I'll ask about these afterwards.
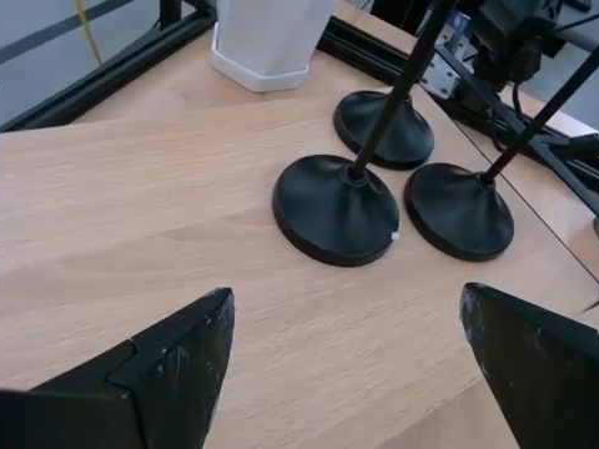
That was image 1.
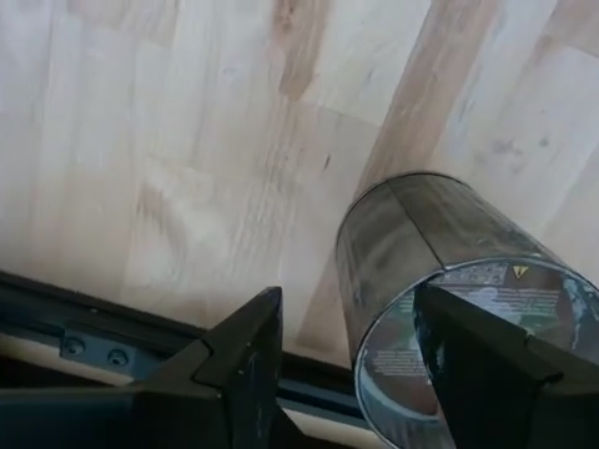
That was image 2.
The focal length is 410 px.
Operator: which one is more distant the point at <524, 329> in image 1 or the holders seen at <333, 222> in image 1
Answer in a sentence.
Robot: In terms of distance to the camera, between the point at <524, 329> in image 1 and the holders seen at <333, 222> in image 1 the larger belongs to the holders seen at <333, 222> in image 1.
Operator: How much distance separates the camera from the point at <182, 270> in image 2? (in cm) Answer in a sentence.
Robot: Relative to the camera, the point at <182, 270> in image 2 sits at a depth of 21.3cm.
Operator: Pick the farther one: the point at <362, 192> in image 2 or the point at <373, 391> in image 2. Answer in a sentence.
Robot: From the camera's viewpoint, the farther of the point at <362, 192> in image 2 and the point at <373, 391> in image 2 is the point at <362, 192> in image 2.
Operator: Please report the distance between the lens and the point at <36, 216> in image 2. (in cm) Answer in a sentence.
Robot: The camera depth at the point at <36, 216> in image 2 is 20.6cm.
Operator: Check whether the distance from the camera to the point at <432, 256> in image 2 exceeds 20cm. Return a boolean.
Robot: false
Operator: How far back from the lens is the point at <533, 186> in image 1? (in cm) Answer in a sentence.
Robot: As far as I can tell, the point at <533, 186> in image 1 is 53.1cm from the camera.
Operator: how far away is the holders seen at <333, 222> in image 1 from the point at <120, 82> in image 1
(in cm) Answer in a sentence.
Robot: The Euclidean distance from the point at <120, 82> in image 1 to the holders seen at <333, 222> in image 1 measures 35.3cm.
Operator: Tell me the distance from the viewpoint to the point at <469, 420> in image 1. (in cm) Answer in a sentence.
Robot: As far as I can tell, the point at <469, 420> in image 1 is 32.0cm from the camera.
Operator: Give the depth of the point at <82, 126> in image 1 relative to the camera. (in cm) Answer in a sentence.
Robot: The camera sees the point at <82, 126> in image 1 at a depth of 20.6cm.
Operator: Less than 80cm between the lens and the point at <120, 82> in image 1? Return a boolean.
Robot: true
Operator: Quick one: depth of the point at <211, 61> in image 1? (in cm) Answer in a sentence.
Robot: The camera sees the point at <211, 61> in image 1 at a depth of 49.0cm.
